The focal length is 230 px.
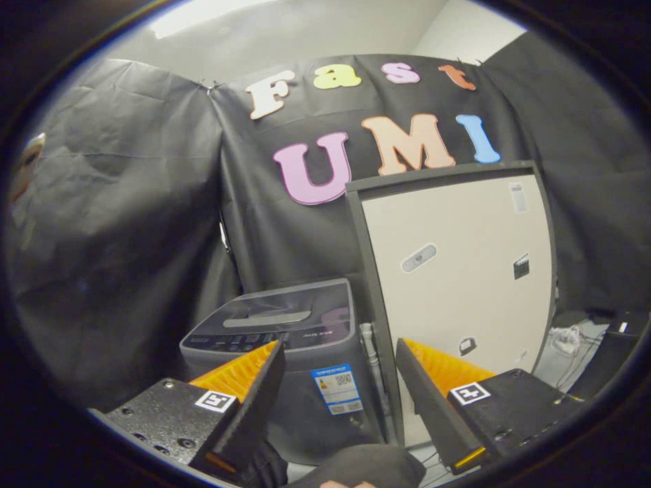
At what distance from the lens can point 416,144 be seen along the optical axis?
70.7cm

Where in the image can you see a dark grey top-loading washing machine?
(302, 332)

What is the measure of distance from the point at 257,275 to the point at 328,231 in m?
0.278

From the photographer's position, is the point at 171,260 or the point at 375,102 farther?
the point at 375,102

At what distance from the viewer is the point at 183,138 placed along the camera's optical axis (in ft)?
1.858

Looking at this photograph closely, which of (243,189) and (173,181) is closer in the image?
(173,181)

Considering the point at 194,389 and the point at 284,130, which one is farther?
the point at 284,130

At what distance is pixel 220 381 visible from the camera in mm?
85

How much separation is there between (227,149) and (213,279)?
526 millimetres

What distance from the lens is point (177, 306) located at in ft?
1.589

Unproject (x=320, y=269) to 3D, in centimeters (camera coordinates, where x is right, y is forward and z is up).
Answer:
(-1.6, 69.8, -9.2)

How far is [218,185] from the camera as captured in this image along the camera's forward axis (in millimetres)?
722

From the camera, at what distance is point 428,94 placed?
0.730 meters

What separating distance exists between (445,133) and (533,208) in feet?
2.411

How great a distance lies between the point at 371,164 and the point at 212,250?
2.034 feet

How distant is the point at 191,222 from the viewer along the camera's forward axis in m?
0.601

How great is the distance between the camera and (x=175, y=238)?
0.526 meters

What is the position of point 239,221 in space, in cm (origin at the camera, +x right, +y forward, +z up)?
(-28.1, 70.2, 8.5)
